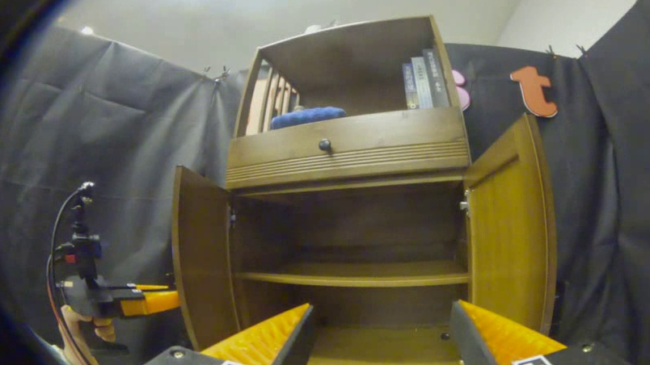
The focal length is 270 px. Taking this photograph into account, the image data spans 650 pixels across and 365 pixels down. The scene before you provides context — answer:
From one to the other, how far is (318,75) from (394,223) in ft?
2.290

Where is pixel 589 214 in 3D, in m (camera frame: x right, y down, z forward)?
(0.922, 0.110, 0.548)

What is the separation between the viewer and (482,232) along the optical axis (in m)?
0.334

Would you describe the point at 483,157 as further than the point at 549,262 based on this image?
Yes

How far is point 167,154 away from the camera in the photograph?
0.858 m

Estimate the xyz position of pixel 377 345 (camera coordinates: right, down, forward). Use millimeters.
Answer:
(127, 539, 607)

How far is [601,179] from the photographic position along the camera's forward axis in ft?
1.790

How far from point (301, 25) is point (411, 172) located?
6.729 feet

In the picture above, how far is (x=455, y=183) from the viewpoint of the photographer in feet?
1.602

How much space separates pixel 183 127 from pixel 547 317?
120.2cm

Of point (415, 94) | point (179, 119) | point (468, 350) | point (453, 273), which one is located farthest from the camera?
point (179, 119)

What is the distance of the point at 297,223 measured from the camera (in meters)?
0.901

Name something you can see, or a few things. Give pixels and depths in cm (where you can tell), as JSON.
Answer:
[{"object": "brown wooden shoe cabinet", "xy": [346, 145], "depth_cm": 51.9}, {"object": "bare shelves", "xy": [353, 272]}]

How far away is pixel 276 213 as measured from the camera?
31.93 inches

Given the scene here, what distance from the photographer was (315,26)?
0.772 m

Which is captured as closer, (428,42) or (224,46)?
(428,42)

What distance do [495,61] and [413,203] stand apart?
0.802 meters

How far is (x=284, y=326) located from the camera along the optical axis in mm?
118
